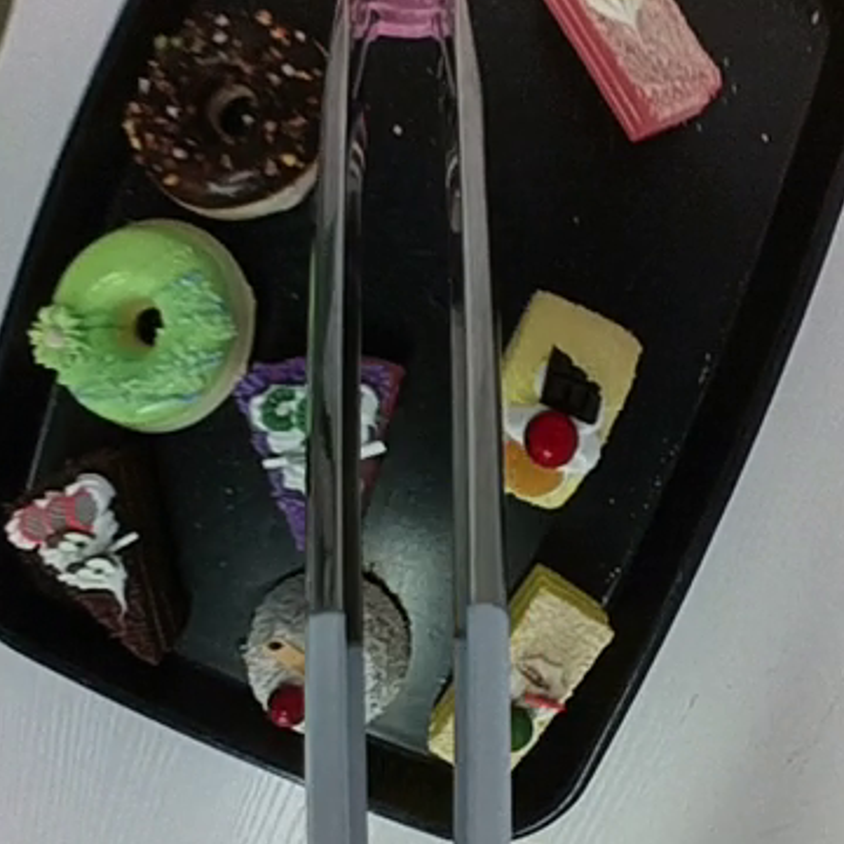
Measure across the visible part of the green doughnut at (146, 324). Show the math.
True size ≈ 6.6 cm
Opposite edges: (94, 413), (211, 237)
Apparent size = sqrt((211 - 94)^2 + (413 - 237)^2) = 211 px
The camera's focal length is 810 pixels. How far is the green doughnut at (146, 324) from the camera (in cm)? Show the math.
Depth = focal length * true size / apparent size = 810 * 6.6 / 211 = 25.3 cm
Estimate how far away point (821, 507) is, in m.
0.256
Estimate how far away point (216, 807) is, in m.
0.293
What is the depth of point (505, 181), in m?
0.249
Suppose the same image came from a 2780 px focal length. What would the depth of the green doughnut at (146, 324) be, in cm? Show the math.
Depth = focal length * true size / apparent size = 2780 * 6.6 / 211 = 87.0 cm
